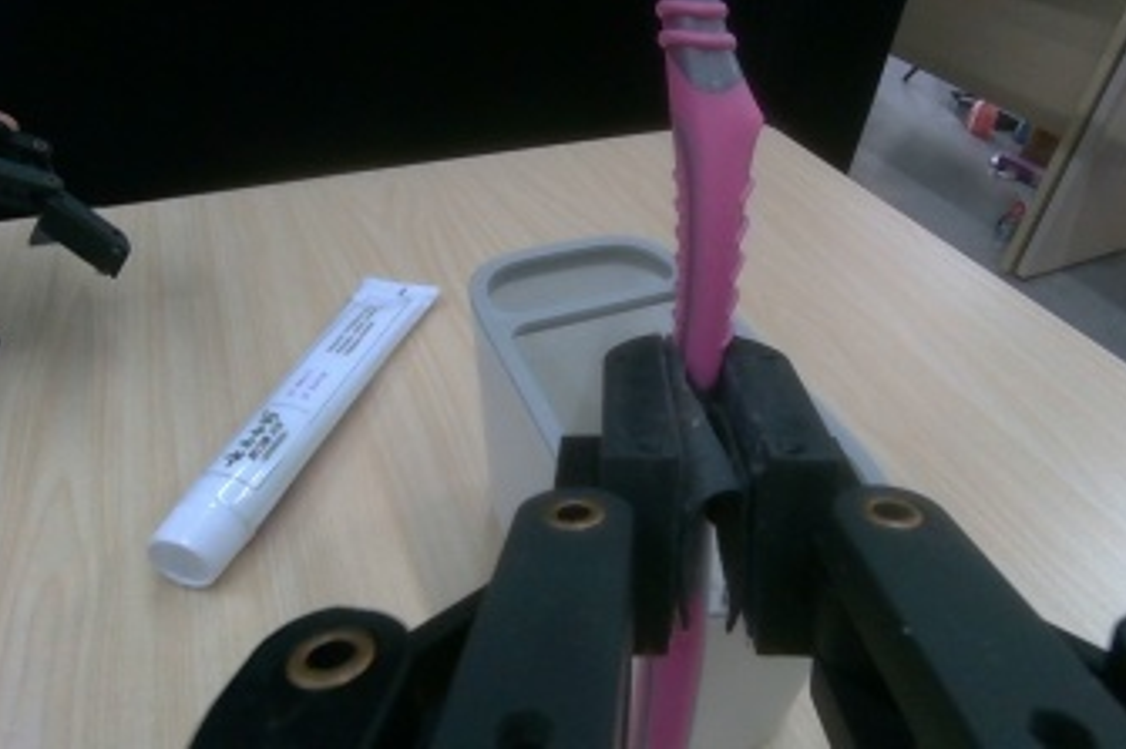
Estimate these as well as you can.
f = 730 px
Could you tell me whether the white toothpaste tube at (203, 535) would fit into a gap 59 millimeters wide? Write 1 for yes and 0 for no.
1
